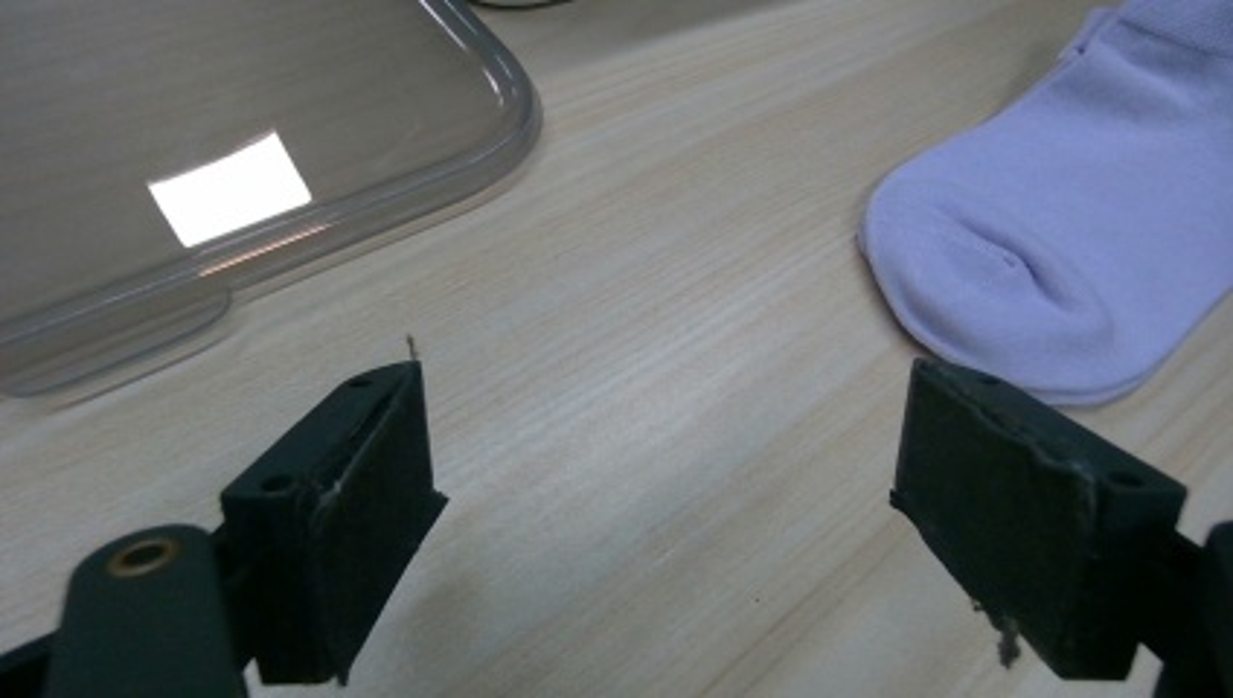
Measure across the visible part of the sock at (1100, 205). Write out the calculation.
Actual span ≈ 9.5 cm
Opposite edges: (1018, 100), (1194, 325)
Span in the image = √((1194 − 1018)² + (325 − 100)²) = 286 px
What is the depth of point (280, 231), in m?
0.152
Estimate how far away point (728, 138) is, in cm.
19.3
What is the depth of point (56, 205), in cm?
14.7
